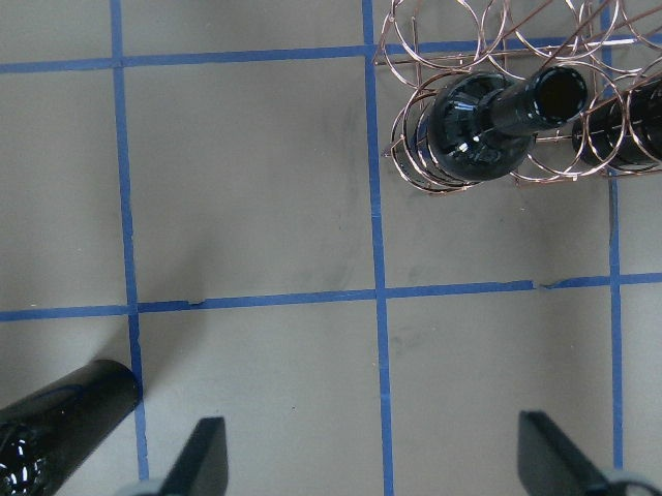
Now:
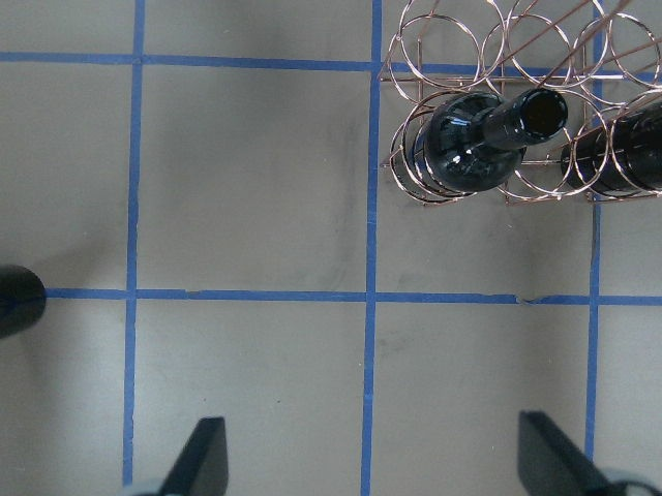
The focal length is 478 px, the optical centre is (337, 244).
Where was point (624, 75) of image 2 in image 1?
[635, 39]
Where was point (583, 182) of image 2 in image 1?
[600, 159]
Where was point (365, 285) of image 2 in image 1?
[374, 282]
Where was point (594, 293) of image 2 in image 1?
[614, 273]
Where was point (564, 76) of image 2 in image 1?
[571, 46]
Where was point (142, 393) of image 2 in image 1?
[152, 408]
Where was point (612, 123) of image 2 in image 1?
[628, 94]
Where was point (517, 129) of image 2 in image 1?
[531, 114]
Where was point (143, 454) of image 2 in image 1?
[158, 470]
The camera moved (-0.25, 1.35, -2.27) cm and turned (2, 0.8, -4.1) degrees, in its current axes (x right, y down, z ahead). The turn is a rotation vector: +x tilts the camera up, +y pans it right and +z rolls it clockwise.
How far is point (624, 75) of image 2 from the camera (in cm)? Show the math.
In image 1: (635, 39)
Lens distortion: small
Without the rotation = (635, 39) rotated by (-2, -0.8, 4.1) degrees = (635, 81)
Shift in x = 635 − 624 = 11 px
Pixels from centre = 635 − 337 = 298 px
Depth = (focal length × move right − pixels from centre × move ahead) / shift = (478 × (-0.25) − 298 × (-2.27)) / 11 = (-119.5 − (-676.46)) / 11 = 556.96 / 11 = 50.6 cm
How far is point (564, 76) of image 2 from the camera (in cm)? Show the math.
In image 1: (571, 46)
Lens distortion: small
Without the rotation = (571, 46) rotated by (-2, -0.8, 4.1) degrees = (572, 83)
Shift in x = 572 − 564 = 8 px, too small to triangulate
Depth ≈ 49.9 cm
